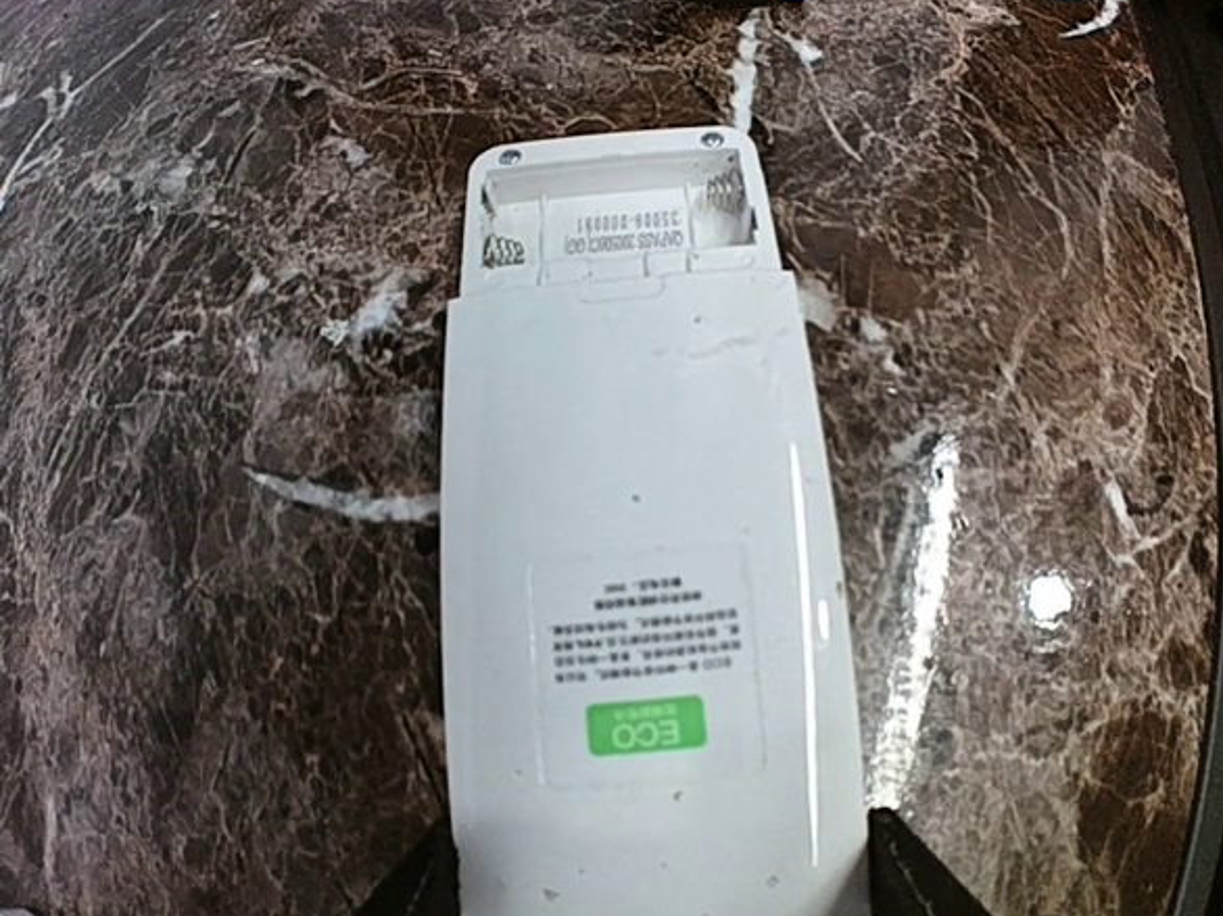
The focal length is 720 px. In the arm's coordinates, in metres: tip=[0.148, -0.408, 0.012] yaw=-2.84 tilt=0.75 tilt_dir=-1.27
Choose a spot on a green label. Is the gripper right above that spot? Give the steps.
Green label: pixel (660, 725)
Spot straight below the gripper: (667, 851)
Offset right in the picture ≈ 0.000 m
Offset up in the picture ≈ 0.019 m
Picture right, in the arm's axes = (cos(yaw), sin(yaw)) = (cos(-2.84), sin(-2.84)) = (-0.955, -0.297)
Picture up, in the arm's axes = (-sin(yaw), cos(yaw)) = (0.297, -0.955)
Move = offset right * picture right + offset up * picture up = 0.000 * (-0.955, -0.297) + 0.019 * (0.297, -0.955) = (0.006, -0.018) m
Goal = tip + move = (0.148, -0.408) + (0.006, -0.018) = (0.154, -0.426) m
Distance to move = sqrt(0.006^2 + (-0.018)^2) = 0.019 m
Lined up (within 0.02 m)? 0.019 < 0.02, so yes
